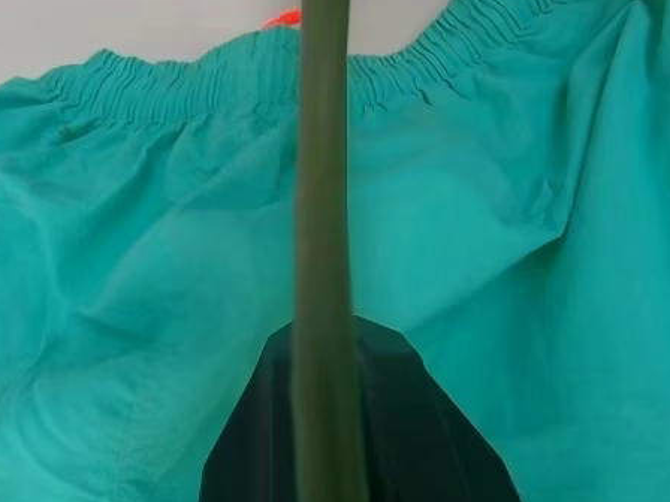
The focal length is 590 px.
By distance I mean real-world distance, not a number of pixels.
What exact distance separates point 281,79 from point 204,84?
0.030 meters

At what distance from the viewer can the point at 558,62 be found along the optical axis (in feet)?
0.612

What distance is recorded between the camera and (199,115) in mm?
191

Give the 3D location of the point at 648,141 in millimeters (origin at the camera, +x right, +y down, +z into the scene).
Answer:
(80, -28, 160)

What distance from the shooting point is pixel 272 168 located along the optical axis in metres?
0.150

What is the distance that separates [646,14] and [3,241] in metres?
0.203

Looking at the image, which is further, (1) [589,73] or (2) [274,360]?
(1) [589,73]

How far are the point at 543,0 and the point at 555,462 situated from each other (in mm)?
142

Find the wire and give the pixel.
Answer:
[325,221]

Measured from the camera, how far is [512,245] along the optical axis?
14.3 centimetres

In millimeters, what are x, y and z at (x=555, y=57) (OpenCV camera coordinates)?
(66, -59, 188)

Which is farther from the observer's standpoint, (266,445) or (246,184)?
(246,184)

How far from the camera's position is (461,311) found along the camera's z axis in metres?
0.143

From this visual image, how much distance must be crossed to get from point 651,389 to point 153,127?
0.542ft

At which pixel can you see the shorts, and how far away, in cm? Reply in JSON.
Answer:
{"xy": [26, 296], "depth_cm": 17.9}

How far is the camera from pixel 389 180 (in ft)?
0.482

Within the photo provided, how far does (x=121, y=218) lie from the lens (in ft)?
0.594

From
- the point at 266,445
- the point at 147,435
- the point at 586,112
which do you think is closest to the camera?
the point at 266,445

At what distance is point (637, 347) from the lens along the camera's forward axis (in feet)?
0.459
